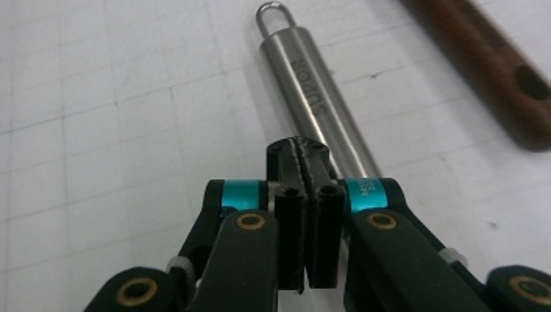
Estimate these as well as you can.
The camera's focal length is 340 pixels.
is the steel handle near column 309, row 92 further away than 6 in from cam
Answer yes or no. No.
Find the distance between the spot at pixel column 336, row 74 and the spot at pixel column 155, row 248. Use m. As the crow flies, the spot at pixel column 336, row 74 to the spot at pixel column 155, row 248 is 0.10 m.
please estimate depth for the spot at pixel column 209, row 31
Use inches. In camera coordinates, the spot at pixel column 209, row 31 has a depth of 6 in.
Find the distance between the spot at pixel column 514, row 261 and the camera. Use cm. The camera sees the spot at pixel column 514, row 261 at a depth of 11 cm.
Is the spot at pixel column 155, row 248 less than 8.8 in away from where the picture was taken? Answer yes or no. Yes.
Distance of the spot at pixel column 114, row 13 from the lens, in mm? The range from the camera to the spot at pixel column 114, row 13 is 158 mm.
